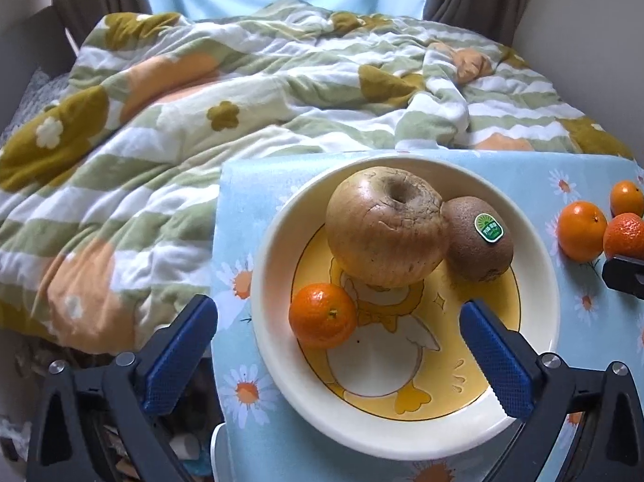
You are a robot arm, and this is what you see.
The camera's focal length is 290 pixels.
> Compared with the wrinkled apple, is the small mandarin at column 322, row 315 the object that calls for a wider grip from the robot hand?
No
> Suppose the picture is mirrored top-to-bottom. Is the kiwi then to the left or right of the small mandarin at column 322, row 315?
Right
> Seen from behind a backlit sign showing this photo, does the kiwi appear to the left or right of the small mandarin at column 322, row 315?
Left
> If a claw at its widest opening fit the wrinkled apple with no room to spare, could it pick up the small mandarin at column 322, row 315?
Yes
